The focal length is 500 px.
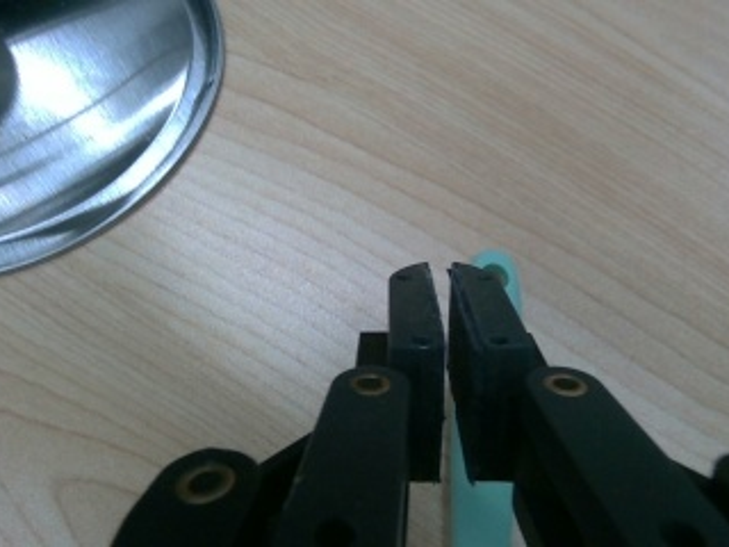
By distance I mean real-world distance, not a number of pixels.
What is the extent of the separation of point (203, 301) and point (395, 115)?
8.3 centimetres

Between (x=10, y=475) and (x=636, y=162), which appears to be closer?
(x=10, y=475)

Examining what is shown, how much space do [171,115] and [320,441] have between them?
0.134 metres

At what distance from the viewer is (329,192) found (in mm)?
152

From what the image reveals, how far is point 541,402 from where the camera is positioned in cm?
6.3

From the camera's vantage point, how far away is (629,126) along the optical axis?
0.159 m

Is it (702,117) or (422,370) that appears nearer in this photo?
(422,370)

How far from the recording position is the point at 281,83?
0.165 m

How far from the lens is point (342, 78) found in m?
0.166

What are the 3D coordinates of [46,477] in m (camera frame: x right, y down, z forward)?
(-0.078, 0.050, 0.126)

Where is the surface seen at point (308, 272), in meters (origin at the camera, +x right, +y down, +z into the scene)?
(-0.016, 0.000, 0.143)

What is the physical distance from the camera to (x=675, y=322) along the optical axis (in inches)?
5.42

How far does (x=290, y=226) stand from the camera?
14.8 cm

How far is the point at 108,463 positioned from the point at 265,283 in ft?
0.194

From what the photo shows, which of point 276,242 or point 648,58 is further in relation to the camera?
point 648,58

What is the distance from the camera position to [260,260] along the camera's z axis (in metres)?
0.145

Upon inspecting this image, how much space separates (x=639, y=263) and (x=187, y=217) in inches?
5.32
